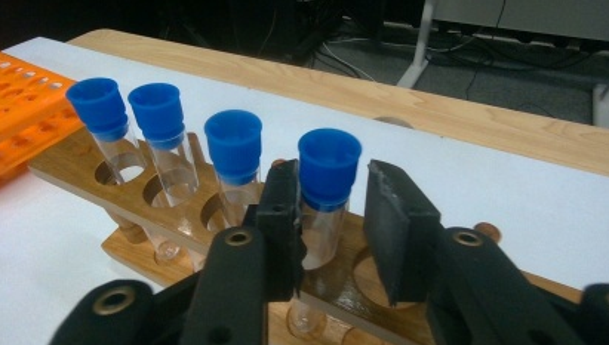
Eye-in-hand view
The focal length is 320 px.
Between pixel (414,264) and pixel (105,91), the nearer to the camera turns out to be pixel (414,264).
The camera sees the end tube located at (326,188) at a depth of 2.8 inches.
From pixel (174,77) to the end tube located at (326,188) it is 14.2 inches.
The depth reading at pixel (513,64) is 62.5 inches.
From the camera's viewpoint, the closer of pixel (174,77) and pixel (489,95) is pixel (174,77).
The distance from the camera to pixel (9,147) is 10.2 inches.
